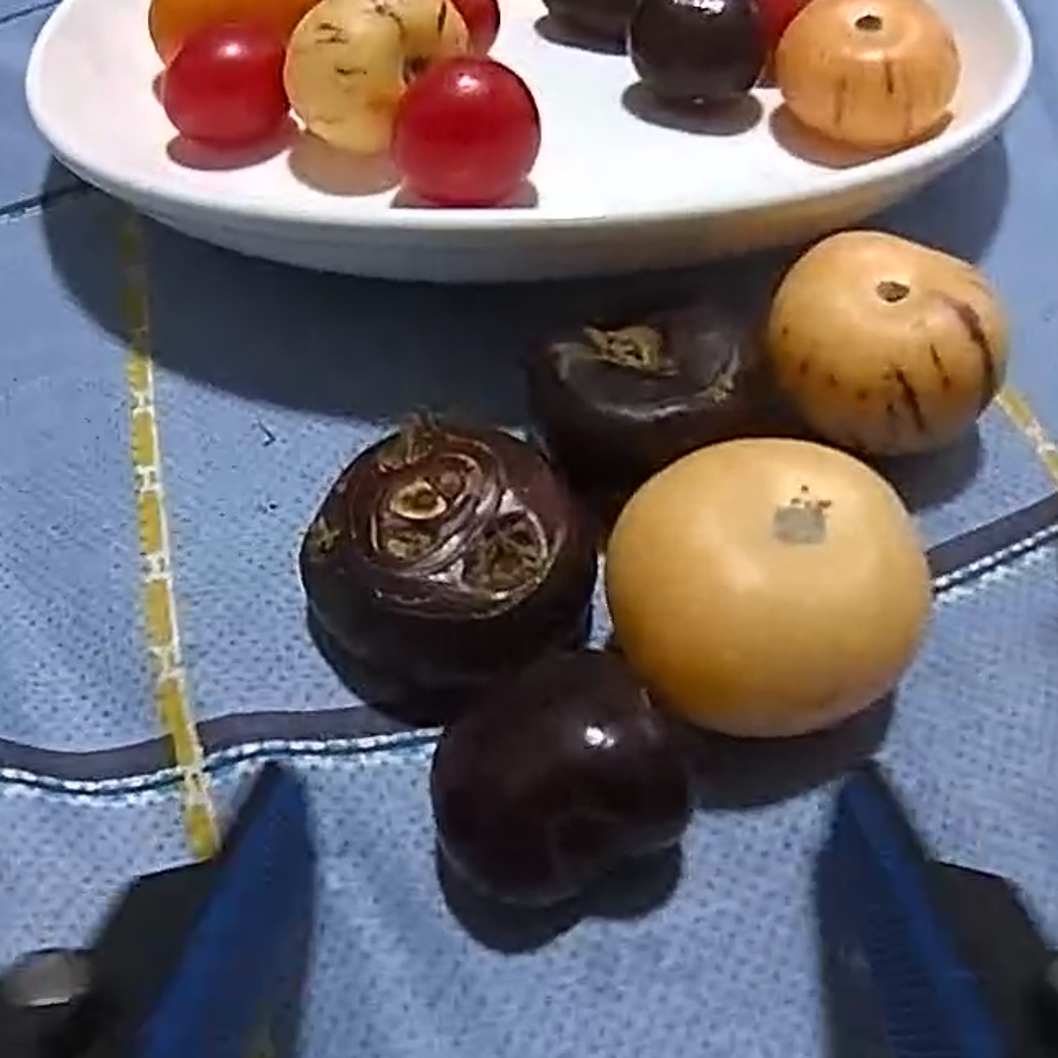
Q: Assuming the dark fruit at (566,779) stays put, should the white plate at (667,214) be carried down or up in the picture to reach it?
A: Down.
Q: From what you can see, is the dark fruit at (566,779) too wide to fit between fingers opened to 2 cm?
A: Yes.
